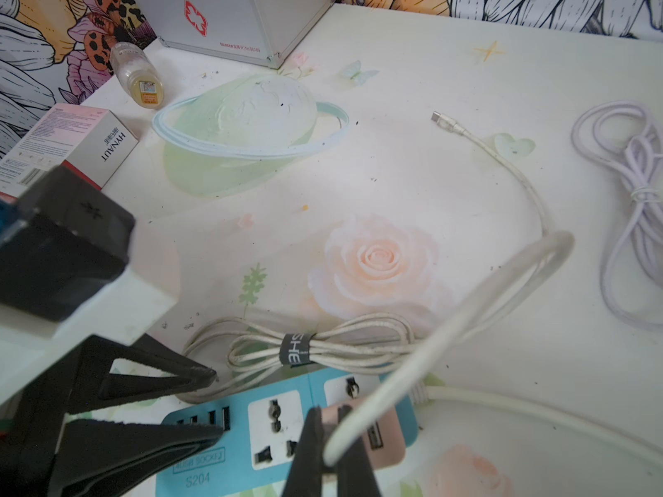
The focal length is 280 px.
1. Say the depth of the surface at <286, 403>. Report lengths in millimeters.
It's 167 millimeters away.
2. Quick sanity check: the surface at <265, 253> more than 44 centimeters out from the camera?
no
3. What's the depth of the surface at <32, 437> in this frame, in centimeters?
Its depth is about 10.0 centimeters.
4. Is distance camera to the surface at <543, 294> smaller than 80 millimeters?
no
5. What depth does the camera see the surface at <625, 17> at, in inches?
The depth is 12.2 inches.
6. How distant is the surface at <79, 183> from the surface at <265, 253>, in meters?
It comes to 0.171 meters.
